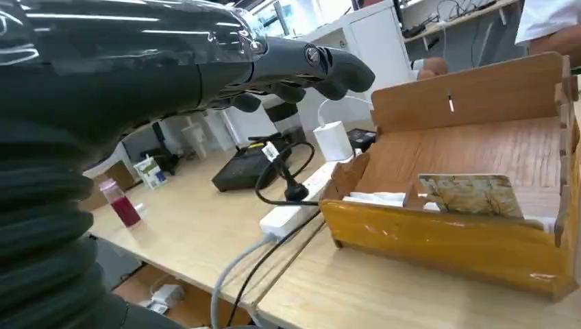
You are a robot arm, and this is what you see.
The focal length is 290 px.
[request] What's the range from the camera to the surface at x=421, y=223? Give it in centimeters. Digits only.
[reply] 24.6
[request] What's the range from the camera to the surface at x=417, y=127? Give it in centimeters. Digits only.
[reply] 36.2
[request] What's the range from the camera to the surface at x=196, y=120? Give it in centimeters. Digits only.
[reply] 116.2
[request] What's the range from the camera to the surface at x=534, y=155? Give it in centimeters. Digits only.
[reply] 25.8
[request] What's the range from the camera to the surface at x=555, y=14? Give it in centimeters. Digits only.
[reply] 66.7
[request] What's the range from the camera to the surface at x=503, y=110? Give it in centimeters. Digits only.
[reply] 29.3
